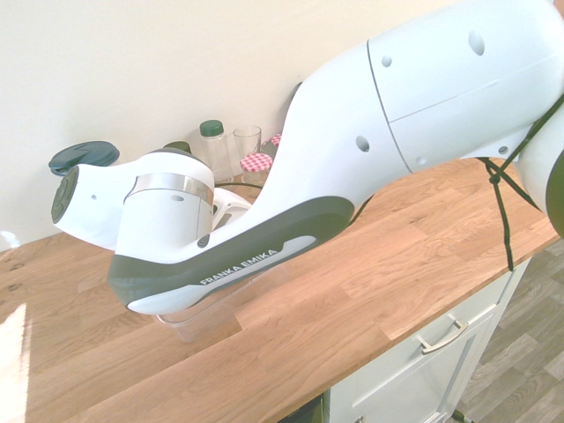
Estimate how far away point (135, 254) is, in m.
0.331
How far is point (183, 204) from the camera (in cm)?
35.9
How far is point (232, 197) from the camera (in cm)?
52.4
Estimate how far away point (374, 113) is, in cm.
22.9
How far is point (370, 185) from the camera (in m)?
0.264
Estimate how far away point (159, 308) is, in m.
0.339
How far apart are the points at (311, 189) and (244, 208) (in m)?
0.310
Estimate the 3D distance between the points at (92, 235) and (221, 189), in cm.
19.6
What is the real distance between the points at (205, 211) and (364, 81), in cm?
21.8
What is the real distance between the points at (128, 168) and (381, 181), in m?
0.266
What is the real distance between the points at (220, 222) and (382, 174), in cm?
33.3
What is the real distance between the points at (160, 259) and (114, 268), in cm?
5.4
